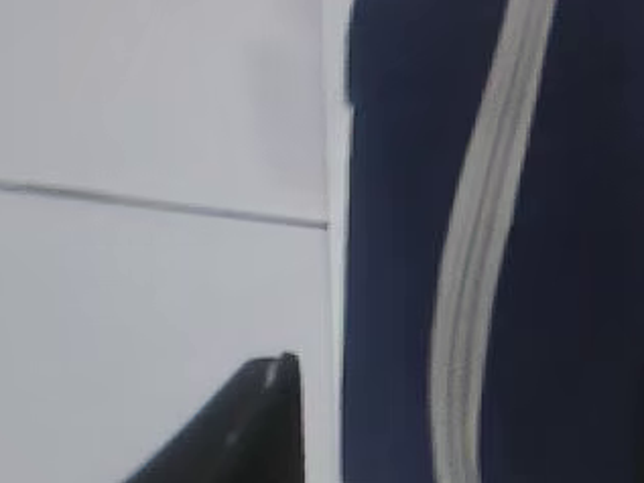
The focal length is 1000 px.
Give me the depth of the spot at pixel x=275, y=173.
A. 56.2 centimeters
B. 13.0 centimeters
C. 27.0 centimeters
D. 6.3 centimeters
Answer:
A. 56.2 centimeters
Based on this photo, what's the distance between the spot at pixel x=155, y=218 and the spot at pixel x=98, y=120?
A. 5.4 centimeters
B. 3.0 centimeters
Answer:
A. 5.4 centimeters
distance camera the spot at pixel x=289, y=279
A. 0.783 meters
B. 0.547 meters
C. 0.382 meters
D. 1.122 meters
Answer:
B. 0.547 meters
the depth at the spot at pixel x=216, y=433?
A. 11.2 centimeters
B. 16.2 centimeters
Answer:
A. 11.2 centimeters
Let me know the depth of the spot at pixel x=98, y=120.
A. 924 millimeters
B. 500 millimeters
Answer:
B. 500 millimeters
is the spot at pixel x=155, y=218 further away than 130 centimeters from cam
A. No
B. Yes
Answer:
A. No
